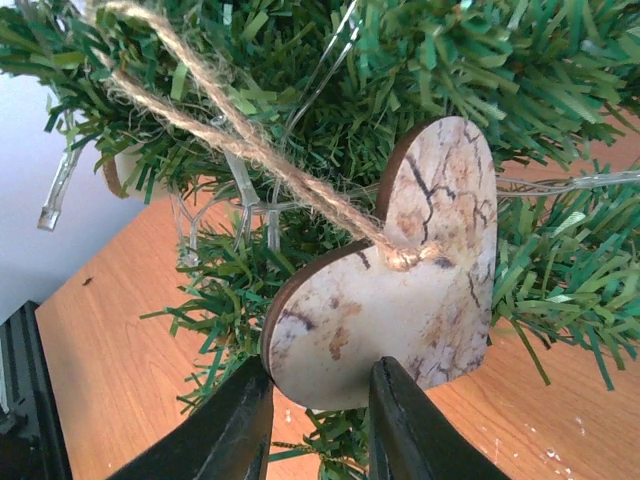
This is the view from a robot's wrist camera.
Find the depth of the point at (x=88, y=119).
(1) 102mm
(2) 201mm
(1)
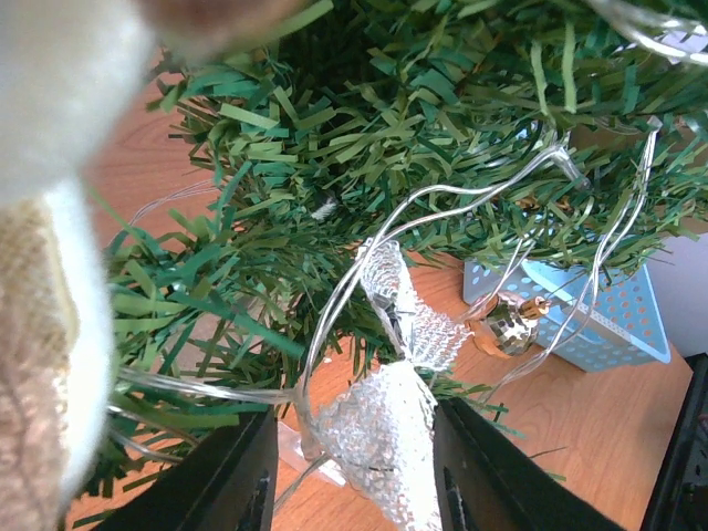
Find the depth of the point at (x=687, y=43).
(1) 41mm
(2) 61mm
(2)
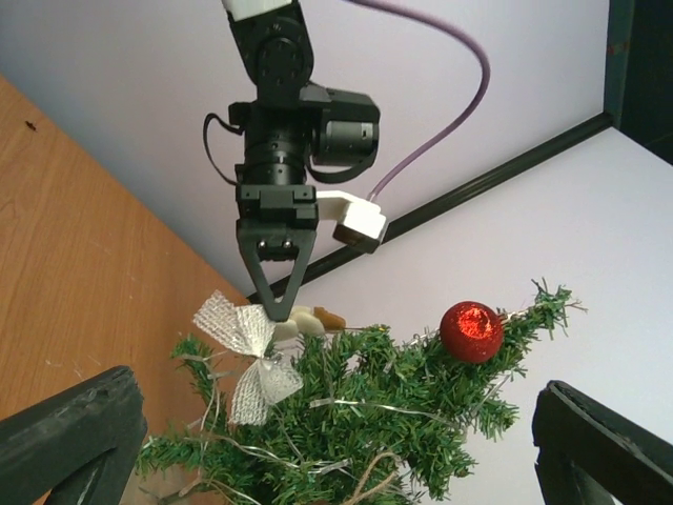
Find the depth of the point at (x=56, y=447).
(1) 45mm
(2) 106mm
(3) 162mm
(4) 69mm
(4)
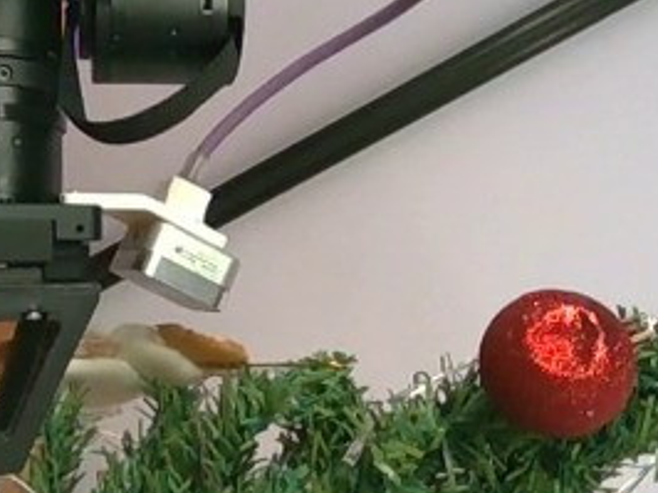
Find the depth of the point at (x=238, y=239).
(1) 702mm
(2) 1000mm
(2)
